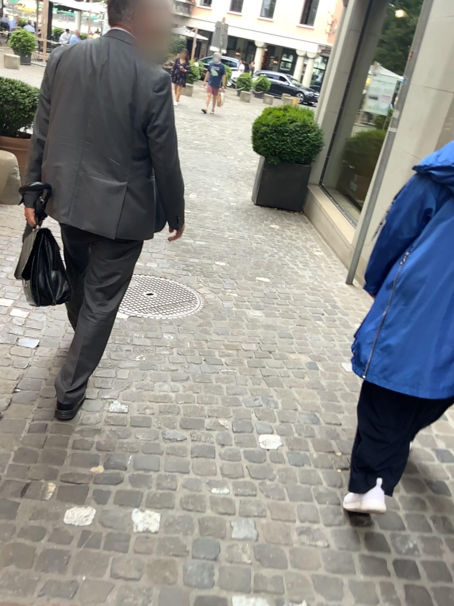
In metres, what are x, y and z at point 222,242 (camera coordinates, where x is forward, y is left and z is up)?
(4.89, 0.04, 0.56)

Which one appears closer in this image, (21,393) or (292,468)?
(292,468)

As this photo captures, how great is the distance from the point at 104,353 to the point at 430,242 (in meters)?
1.71

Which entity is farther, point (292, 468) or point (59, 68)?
point (292, 468)

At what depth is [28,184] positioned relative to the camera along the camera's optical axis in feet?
6.63

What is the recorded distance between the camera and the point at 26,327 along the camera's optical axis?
2.79m

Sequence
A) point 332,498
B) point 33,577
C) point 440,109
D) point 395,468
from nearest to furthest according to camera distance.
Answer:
point 33,577, point 395,468, point 332,498, point 440,109

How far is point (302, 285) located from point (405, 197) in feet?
7.91

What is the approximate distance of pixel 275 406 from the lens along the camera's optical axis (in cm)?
250

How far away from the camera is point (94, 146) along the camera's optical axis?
1.91 metres

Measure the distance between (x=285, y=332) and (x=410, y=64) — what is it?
2271 mm

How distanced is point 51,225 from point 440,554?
1823 millimetres

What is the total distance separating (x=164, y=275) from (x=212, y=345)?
1096 millimetres

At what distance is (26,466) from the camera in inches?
74.9

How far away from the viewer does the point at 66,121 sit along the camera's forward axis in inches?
74.3

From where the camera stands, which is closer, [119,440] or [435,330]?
[435,330]

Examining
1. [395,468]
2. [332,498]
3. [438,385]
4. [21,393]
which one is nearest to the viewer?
[438,385]

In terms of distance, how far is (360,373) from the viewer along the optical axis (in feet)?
5.93

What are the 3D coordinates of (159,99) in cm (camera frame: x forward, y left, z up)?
(190, 24, 73)

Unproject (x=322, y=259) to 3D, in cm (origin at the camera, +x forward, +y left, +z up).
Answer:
(486, -88, 39)

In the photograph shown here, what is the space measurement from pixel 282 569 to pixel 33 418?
3.69 feet

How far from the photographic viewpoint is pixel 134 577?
156cm

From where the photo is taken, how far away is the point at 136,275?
12.5 feet
